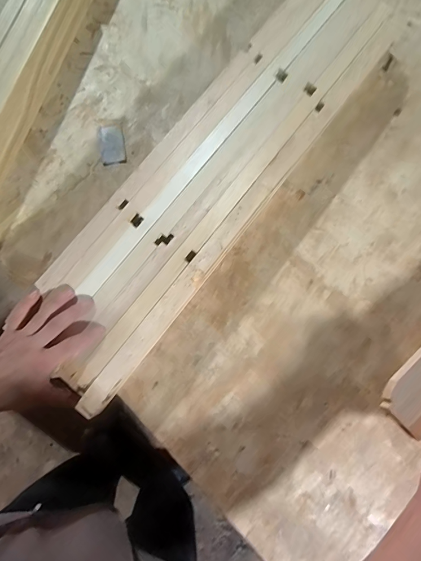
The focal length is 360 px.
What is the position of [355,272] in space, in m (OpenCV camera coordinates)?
(0.245, -0.013, 0.599)

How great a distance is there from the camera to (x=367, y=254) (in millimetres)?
608

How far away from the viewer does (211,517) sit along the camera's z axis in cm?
131.6

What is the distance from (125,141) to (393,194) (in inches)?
19.24

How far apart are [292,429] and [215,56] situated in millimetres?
685

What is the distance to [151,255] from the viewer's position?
1.707 feet

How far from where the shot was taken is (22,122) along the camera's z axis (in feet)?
2.06

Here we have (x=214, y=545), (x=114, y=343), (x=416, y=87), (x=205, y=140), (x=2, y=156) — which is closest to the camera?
(x=114, y=343)

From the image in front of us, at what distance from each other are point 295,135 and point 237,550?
140.0cm

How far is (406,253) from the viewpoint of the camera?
1.995 ft

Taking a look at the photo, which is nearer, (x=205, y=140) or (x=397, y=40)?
(x=205, y=140)

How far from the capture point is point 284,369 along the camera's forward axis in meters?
0.56

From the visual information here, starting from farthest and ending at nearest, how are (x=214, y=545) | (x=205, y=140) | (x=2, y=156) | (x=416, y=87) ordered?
(x=214, y=545) → (x=416, y=87) → (x=2, y=156) → (x=205, y=140)

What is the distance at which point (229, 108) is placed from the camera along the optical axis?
57.0 centimetres

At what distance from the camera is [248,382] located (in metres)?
0.56

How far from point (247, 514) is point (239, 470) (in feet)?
0.20

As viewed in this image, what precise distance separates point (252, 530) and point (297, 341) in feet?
0.93

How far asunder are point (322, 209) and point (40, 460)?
1394 mm

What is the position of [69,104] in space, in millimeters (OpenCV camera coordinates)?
(-261, -326, 665)

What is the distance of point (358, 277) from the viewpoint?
597mm

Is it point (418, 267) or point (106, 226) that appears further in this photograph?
point (418, 267)

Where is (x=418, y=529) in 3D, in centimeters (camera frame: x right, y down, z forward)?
(22.9, 27.5, 38.9)

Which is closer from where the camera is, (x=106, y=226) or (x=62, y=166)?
(x=106, y=226)
